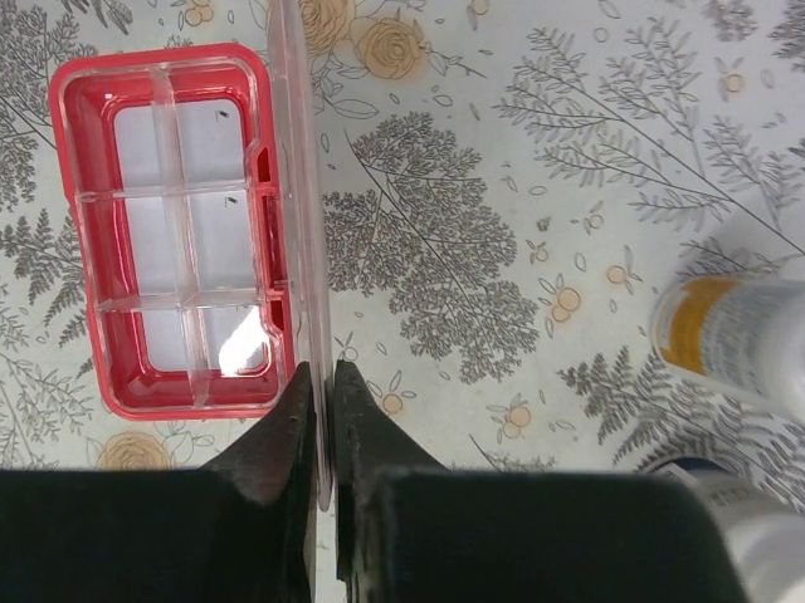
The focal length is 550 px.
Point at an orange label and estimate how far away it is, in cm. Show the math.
Pixel: (707, 288)
Edges: (679, 365), (715, 278)
Size in pixels = √((715 − 679)² + (365 − 278)²) = 94 px
Physical size ≈ 3.9 cm
Distance = focal length × physical size ÷ size in pixels = 550 × 3.9 ÷ 94 = 22.8 cm
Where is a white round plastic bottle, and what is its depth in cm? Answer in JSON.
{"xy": [756, 338], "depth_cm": 18.3}
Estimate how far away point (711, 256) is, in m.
0.247
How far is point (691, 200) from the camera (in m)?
0.245
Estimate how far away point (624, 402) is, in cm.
25.6
